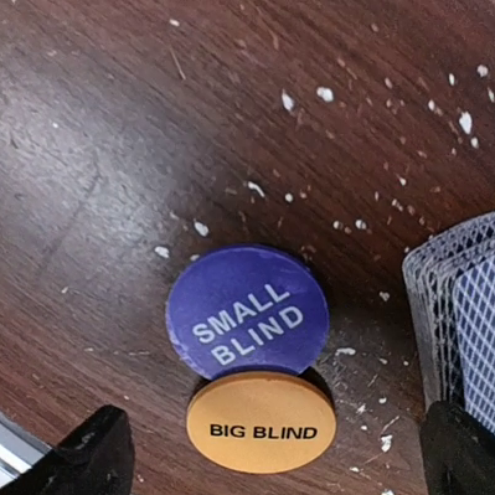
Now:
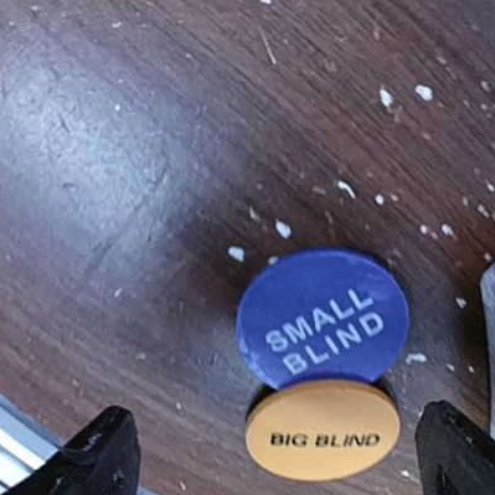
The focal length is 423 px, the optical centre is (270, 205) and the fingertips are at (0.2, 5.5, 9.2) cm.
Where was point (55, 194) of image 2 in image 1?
[8, 203]
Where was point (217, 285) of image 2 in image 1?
[148, 282]
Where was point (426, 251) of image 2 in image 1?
[340, 245]
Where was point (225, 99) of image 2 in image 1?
[143, 114]
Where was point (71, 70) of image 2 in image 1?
[17, 94]
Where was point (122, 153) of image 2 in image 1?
[60, 165]
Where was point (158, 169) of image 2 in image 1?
[90, 178]
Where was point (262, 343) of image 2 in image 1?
[190, 335]
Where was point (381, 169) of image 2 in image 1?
[288, 169]
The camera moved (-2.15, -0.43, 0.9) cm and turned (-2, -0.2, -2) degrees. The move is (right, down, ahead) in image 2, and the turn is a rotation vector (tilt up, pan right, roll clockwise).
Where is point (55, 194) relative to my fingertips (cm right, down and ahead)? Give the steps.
Match in image 1: (8, 203)
Lens distortion: too large to triangulate
Estimated depth ≈ 10.2 cm
Right of the camera ≈ -5.7 cm
Down from the camera ≈ -0.3 cm
From the fingertips = (right, down, depth) − fingertips = (-5.7, -0.3, 10.2) − (0.2, 5.5, 9.2) = (-5.9, -5.8, 1.0) cm
Between the fingers? no
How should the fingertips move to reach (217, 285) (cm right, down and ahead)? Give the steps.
Match in image 1: (148, 282)
Lens distortion: small
With the camera's turn undone = (148, 282) rotated by (2, 0.2, 2) degrees = (148, 263)
Disparity in x = 148 − 217 = -69 px
Pixels from centre = 148 − 270 = -122 px
Depth = (focal length × move right − pixels from centre × move ahead) / disparity = (423 × (-2.15) − (-122) × 0.9) / (-69) = (-909.45 − (-109.8)) / (-69) = -799.65 / (-69) = 11.6 cm
Right of the camera = (x − centre x) × depth / focal length = (217 − 270) × 11.6 / 423 = -1.5 cm
Down from the camera = (y − centre y) × depth / focal length = (285 − 205) × 11.6 / 423 = 2.2 cm
From the fingertips = (right, down, depth) − fingertips = (-1.5, 2.2, 11.6) − (0.2, 5.5, 9.2) = (-1.7, -3.3, 2.4) cm
Between the fingers? no
